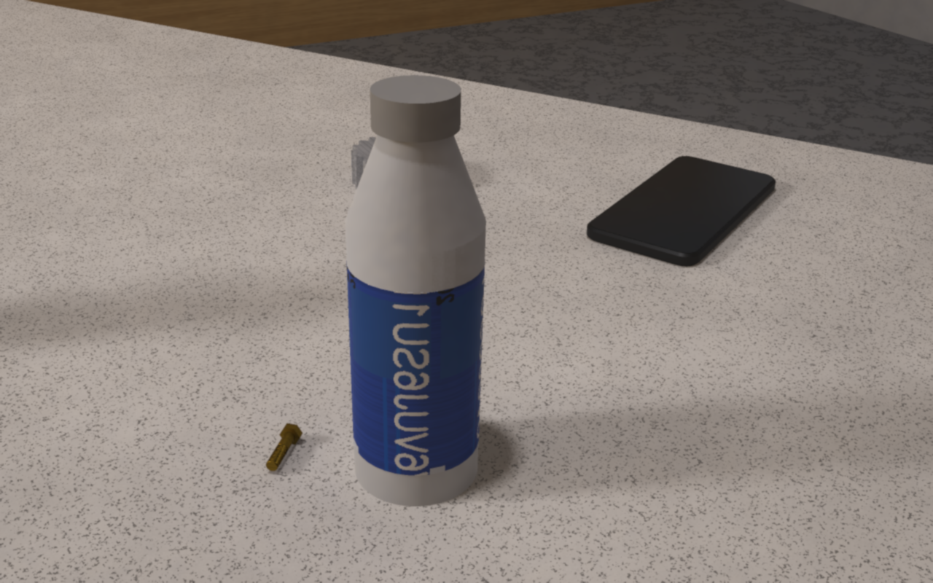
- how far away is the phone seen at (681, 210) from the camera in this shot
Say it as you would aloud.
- Sixty-two centimetres
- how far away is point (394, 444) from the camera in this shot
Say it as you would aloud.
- Thirty-eight centimetres
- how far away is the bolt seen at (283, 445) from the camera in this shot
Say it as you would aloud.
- Forty-one centimetres
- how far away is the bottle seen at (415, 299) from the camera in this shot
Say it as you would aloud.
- Thirty-five centimetres
